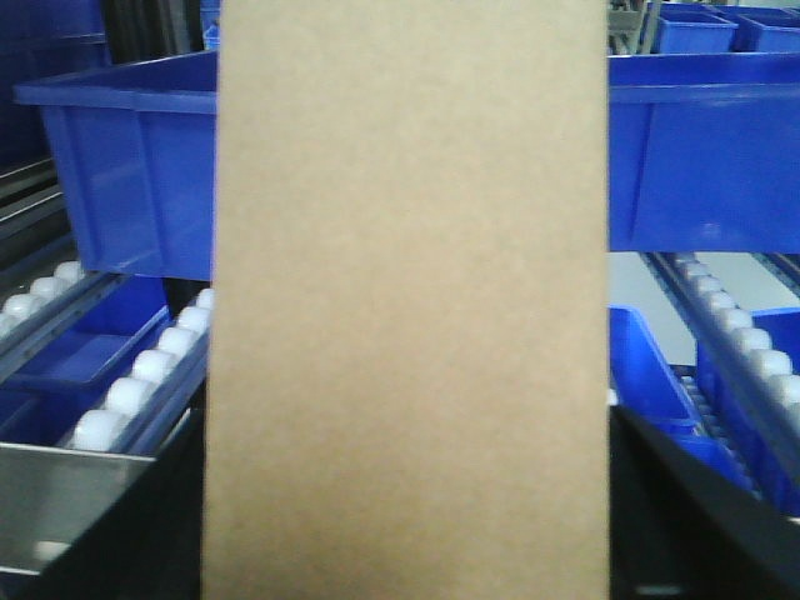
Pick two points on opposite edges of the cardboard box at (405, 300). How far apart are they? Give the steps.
Actual size ≈ 4.9 cm
Endpoints: (216, 300), (606, 300)
Apparent size = 606 − 216 = 390 px
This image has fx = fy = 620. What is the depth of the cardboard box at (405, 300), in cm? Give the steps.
Depth = focal length × actual size ÷ apparent size = 620 × 4.9 ÷ 390 = 7.8 cm
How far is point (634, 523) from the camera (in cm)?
8.4
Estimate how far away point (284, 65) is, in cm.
7.7
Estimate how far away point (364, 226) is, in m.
0.08
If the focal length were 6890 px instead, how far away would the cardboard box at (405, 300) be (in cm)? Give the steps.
Depth = focal length × actual size ÷ apparent size = 6890 × 4.9 ÷ 390 = 86.6 cm
